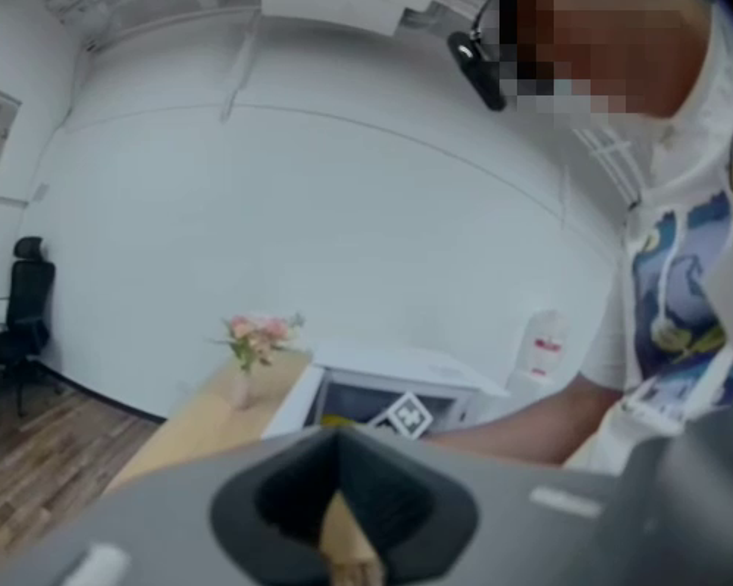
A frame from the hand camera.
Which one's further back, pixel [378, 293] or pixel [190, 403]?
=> pixel [378, 293]
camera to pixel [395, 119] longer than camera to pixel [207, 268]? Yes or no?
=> Yes
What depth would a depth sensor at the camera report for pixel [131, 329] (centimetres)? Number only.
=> 90.1
